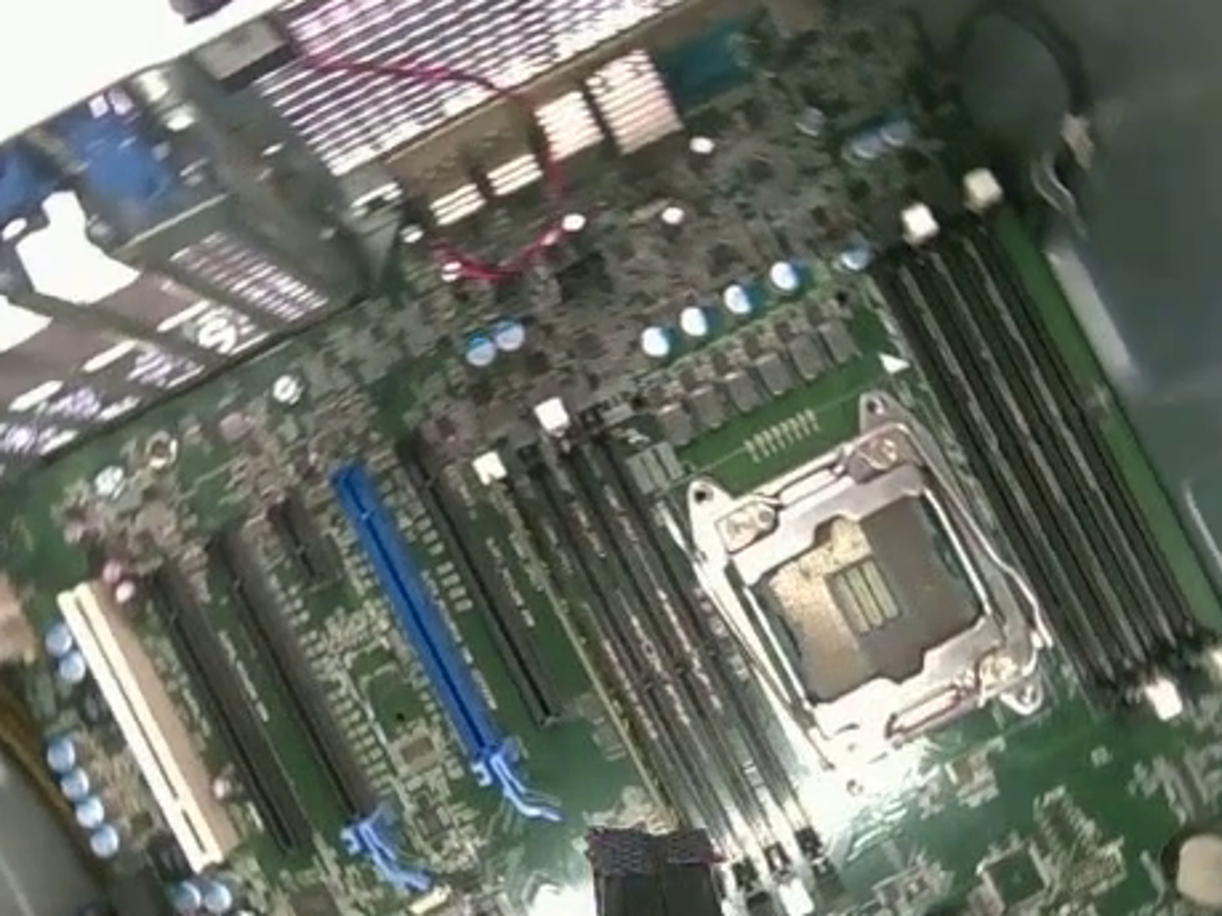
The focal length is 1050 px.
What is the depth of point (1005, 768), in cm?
30.2
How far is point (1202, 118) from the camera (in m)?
0.213
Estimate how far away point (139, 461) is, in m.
0.306
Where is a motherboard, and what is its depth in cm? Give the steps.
Location: (744, 520)
Edges: (156, 885), (1111, 408)
Size in pixels = √((1111 − 156)² + (885 − 408)²) = 1067 px
Physical size ≈ 31.0 cm
Distance from the camera = focal length × physical size ÷ size in pixels = 1050 × 31.0 ÷ 1067 = 30.5 cm
